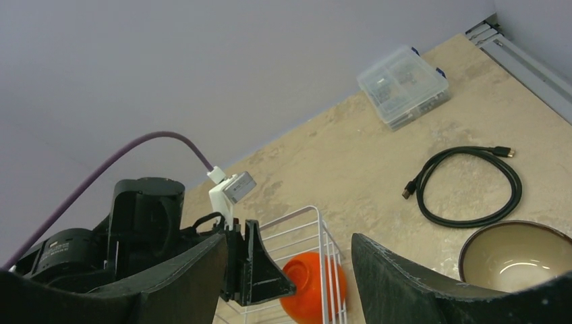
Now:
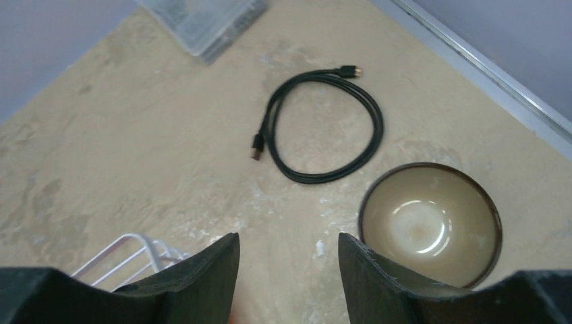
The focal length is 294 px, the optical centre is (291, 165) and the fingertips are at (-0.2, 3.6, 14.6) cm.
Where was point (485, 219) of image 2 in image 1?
out of view
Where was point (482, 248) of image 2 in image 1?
out of view
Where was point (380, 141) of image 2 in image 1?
[513, 209]
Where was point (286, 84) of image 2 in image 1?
[444, 152]
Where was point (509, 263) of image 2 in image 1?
out of view
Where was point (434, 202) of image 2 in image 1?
[549, 268]
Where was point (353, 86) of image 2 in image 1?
[503, 162]
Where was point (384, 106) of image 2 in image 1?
[527, 183]
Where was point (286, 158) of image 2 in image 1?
[428, 203]
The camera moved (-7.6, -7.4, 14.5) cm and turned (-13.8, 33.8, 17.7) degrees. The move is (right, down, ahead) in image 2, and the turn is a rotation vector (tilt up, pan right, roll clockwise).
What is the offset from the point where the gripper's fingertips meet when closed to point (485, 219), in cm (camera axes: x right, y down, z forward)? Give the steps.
In image 1: out of view, so can't triangulate
Depth ~ 24.0 cm
Right of the camera ~ 16.1 cm
Down from the camera ~ 4.5 cm
Offset = (right, down, depth) - fingertips = (16.1, 4.5, 24.0) - (-0.2, 3.6, 14.6) = (16.3, 0.9, 9.4) cm
Between the fingers? no
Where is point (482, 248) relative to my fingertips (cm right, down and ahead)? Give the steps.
In image 1: out of view, so can't triangulate
Depth ~ 23.9 cm
Right of the camera ~ 15.8 cm
Down from the camera ~ 6.8 cm
Offset = (right, down, depth) - fingertips = (15.8, 6.8, 23.9) - (-0.2, 3.6, 14.6) = (16.0, 3.2, 9.3) cm
Between the fingers? no
